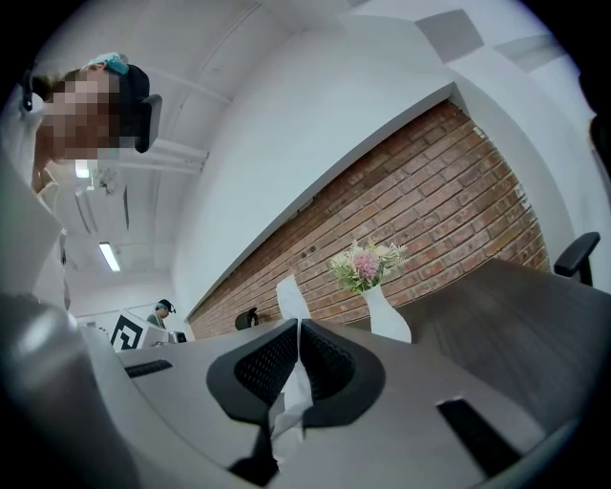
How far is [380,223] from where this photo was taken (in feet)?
1.95

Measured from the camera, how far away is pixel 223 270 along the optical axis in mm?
1147

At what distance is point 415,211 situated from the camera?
50.6 centimetres

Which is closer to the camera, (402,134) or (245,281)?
(402,134)

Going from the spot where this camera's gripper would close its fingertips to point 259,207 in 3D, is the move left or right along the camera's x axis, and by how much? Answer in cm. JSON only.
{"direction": "left", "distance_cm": 25.6}

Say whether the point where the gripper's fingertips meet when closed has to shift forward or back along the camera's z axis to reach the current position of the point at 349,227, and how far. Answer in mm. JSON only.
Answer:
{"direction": "forward", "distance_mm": 570}

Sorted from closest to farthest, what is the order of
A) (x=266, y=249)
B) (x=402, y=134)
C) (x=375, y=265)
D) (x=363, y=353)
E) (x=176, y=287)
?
(x=363, y=353) → (x=375, y=265) → (x=402, y=134) → (x=266, y=249) → (x=176, y=287)

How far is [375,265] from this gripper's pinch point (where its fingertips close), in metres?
0.26

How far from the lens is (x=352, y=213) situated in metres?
0.67

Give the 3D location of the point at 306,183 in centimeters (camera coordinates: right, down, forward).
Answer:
(2.1, -30.7, 64.3)

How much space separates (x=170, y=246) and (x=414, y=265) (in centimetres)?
406.1

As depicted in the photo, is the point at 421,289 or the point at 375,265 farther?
the point at 421,289

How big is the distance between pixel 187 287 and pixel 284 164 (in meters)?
2.49

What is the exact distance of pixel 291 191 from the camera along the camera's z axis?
0.69 m

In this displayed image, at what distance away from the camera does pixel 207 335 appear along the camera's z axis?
2142 millimetres

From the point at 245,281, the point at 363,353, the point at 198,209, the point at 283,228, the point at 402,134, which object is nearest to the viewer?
the point at 363,353

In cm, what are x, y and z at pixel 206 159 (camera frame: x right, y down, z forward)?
(-113.2, -105.4, 136.0)

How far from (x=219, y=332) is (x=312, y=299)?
1.82 metres

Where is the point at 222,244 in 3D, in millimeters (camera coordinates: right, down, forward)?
(-670, -42, 1124)

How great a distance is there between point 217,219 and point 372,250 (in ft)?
4.24

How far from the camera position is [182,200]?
192.6cm

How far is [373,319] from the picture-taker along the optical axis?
35.2cm

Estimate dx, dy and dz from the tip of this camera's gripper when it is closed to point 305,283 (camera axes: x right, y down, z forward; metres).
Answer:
(0.028, 0.151, 0.736)

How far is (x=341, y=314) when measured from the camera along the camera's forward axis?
2.373 ft

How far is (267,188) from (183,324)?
393.2 cm

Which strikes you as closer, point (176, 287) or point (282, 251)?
point (282, 251)

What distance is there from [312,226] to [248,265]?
0.67 metres
